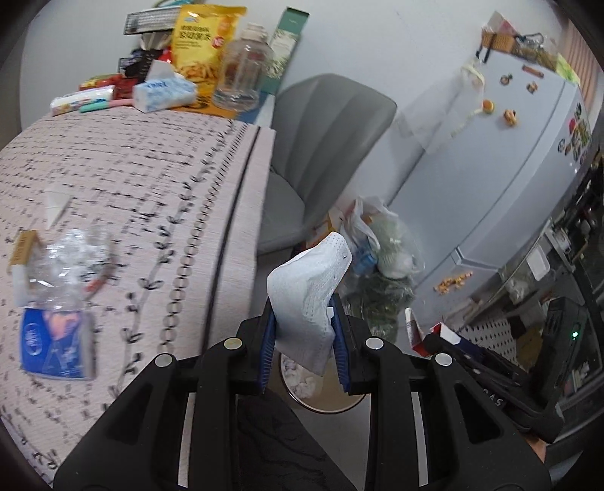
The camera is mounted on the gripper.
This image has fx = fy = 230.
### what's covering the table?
it's covered with a pale tablecloth that has dark writing-like and leafy patterns.

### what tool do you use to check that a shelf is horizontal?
a spirit level

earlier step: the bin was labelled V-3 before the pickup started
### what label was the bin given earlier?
V-3

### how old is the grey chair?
can't tell from the photo

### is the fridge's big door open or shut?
the fridge's big door is shut.

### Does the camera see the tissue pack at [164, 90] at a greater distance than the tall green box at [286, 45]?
no

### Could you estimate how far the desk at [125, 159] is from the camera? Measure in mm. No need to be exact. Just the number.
240

